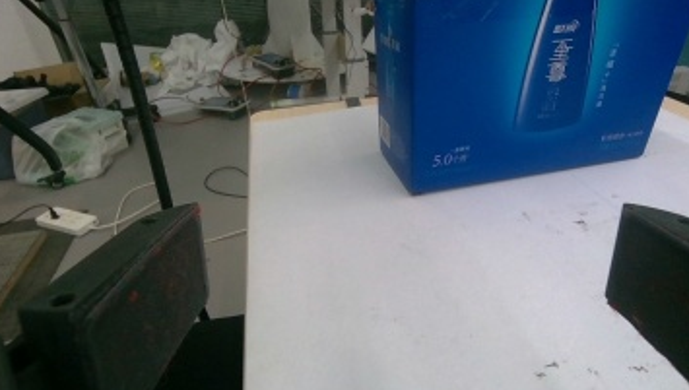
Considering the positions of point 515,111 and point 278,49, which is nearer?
point 515,111

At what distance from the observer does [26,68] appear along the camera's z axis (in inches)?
112.49

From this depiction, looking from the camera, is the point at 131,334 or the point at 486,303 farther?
the point at 486,303

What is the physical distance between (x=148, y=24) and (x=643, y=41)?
3496 mm

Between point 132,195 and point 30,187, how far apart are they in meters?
0.64

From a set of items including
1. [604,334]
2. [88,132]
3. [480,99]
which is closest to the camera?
[604,334]

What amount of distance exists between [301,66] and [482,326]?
301.9 cm

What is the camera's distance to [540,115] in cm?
36.7

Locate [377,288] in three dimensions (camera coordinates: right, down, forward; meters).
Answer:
(0.024, 0.065, 0.296)

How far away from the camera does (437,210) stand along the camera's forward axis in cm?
36.7

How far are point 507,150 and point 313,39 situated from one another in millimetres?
2828

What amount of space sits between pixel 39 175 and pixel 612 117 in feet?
8.05

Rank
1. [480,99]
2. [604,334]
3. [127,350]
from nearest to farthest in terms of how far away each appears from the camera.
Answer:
1. [127,350]
2. [604,334]
3. [480,99]

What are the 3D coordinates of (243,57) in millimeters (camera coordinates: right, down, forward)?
(-796, -1095, 3386)

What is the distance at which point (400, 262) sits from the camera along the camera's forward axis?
31.5 cm

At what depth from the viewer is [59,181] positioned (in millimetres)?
2131

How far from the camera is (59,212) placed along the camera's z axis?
1812 mm

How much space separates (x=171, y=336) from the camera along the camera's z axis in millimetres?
80

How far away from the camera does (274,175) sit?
45.7 centimetres

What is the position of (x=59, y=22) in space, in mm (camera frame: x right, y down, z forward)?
(-1557, -946, 2370)

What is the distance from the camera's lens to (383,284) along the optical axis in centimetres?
29.7

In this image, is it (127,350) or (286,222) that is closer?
(127,350)

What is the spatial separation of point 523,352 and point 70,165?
2437mm
